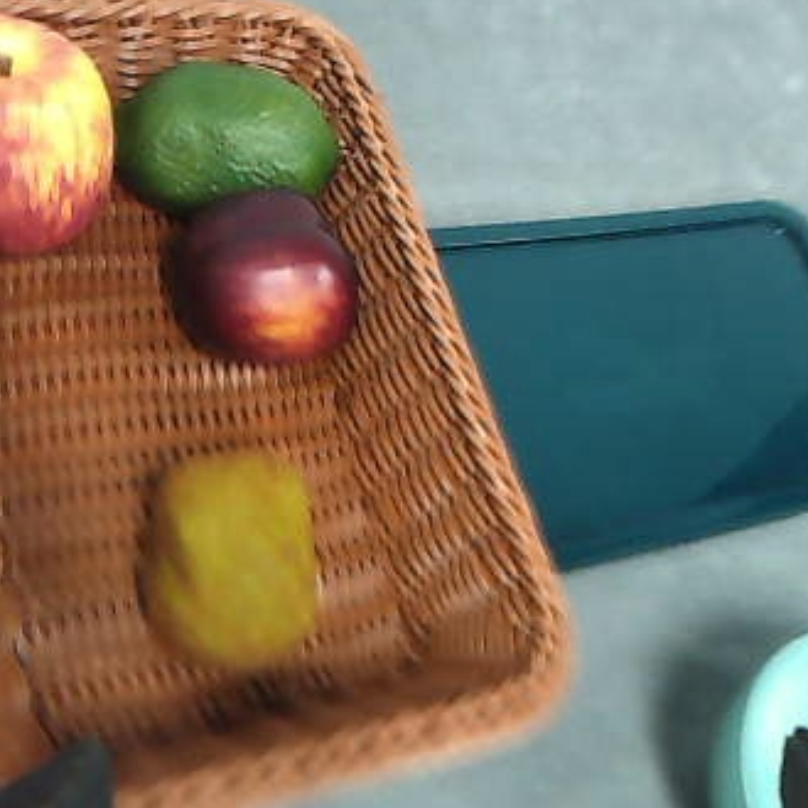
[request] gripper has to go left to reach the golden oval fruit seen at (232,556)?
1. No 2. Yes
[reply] 2.
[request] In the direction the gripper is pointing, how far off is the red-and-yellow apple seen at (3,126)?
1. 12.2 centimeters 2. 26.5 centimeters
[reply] 2.
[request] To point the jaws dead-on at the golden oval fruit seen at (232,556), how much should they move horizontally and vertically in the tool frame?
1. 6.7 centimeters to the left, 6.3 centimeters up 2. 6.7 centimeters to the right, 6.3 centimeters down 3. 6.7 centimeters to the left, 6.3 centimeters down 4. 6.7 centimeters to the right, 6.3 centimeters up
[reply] 3.
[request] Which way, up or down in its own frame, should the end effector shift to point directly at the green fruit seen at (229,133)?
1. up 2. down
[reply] 1.
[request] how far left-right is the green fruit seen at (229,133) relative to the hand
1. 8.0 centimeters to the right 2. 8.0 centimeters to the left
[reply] 2.
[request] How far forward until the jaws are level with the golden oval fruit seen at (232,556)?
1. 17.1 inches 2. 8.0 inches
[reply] 2.
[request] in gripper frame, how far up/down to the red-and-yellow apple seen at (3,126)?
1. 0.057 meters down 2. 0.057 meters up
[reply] 2.
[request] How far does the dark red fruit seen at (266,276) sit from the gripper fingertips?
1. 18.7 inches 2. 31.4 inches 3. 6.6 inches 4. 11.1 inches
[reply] 4.
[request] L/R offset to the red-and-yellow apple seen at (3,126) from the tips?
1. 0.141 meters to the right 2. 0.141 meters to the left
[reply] 2.
